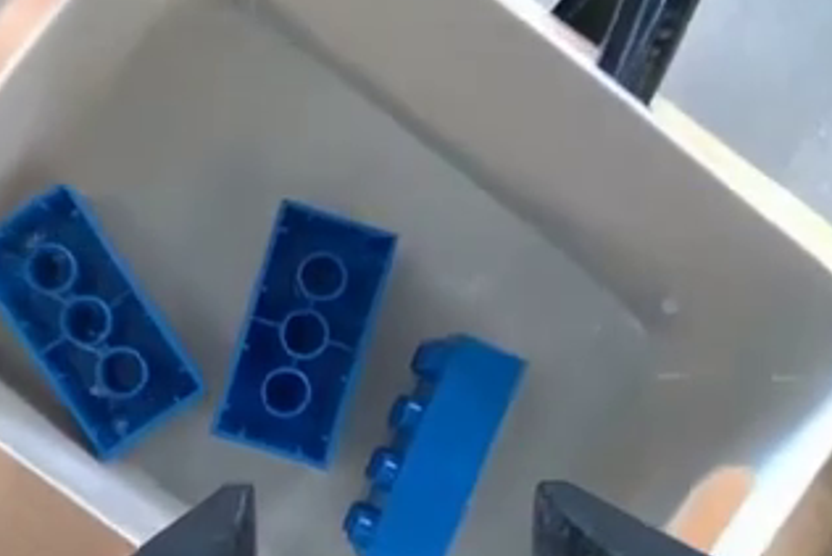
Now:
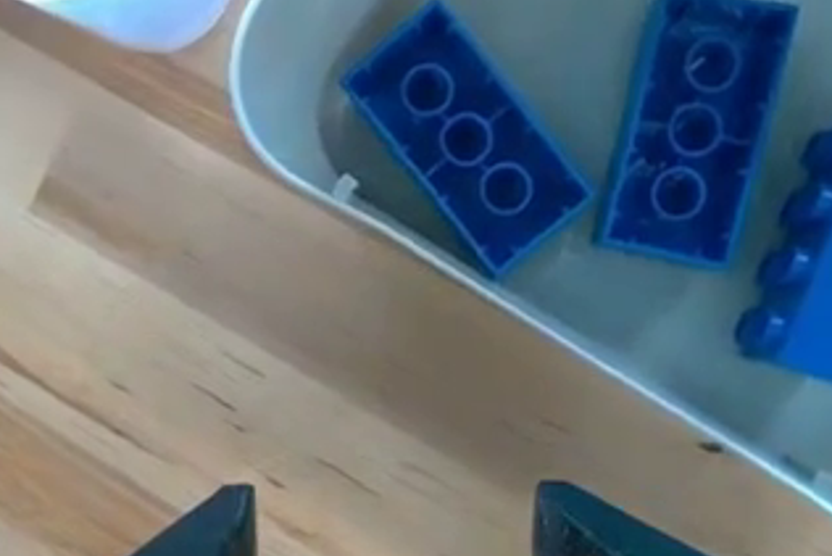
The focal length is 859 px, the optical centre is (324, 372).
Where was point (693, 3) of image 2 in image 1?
[308, 220]
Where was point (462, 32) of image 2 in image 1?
[86, 219]
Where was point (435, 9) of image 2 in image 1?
[61, 193]
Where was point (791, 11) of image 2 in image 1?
[391, 238]
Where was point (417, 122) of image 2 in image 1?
[38, 299]
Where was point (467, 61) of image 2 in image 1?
[92, 246]
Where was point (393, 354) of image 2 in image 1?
[16, 520]
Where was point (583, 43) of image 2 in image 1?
[221, 235]
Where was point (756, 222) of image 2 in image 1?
[370, 418]
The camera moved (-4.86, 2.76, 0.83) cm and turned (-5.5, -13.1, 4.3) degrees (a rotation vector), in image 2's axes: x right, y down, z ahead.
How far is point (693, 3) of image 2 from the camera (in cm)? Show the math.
In image 1: (308, 220)
Lens distortion: small
Corrected for the turn = (308, 220) rotated by (5.5, 13.1, -4.3) degrees = (494, 123)
Parallax in x = 494 - 693 = -199 px
Pixels from centre = 494 - 324 = 170 px
Depth = (focal length * move right - pixels from centre * move ahead) / parallax = (859 * (-4.86) - 170 * 0.83) / (-199) = (-4174.74 - 141.1) / (-199) = -4315.84 / (-199) = 21.7 cm
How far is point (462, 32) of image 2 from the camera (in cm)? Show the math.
In image 1: (86, 219)
Lens distortion: small
Corrected for the turn = (86, 219) rotated by (5.5, 13.1, -4.3) degrees = (272, 150)
Parallax in x = 272 - 462 = -190 px
Pixels from centre = 272 - 324 = -52 px
Depth = (focal length * move right - pixels from centre * move ahead) / parallax = (859 * (-4.86) - (-52) * 0.83) / (-190) = (-4174.74 - (-43.16)) / (-190) = -4131.58 / (-190) = 21.7 cm
